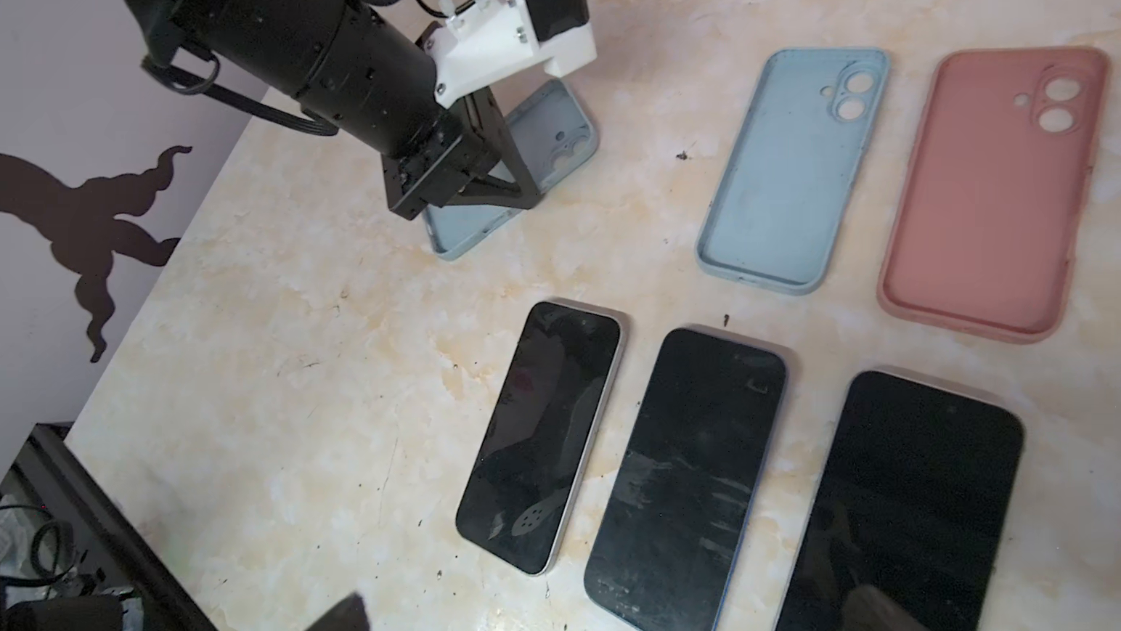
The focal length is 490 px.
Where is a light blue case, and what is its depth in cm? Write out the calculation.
Pixel: (769, 231)
Opposite edges: (752, 284), (829, 48)
Span in the image = √((829 - 752)² + (284 - 48)²) = 248 px
Physical span ≈ 15.4 cm
Depth = focal length × physical span / span in the image = 490 × 15.4 / 248 = 30.4 cm
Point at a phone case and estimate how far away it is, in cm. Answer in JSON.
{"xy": [977, 265], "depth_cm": 24.0}
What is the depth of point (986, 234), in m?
0.243
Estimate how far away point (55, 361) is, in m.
0.541
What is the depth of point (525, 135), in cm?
38.0
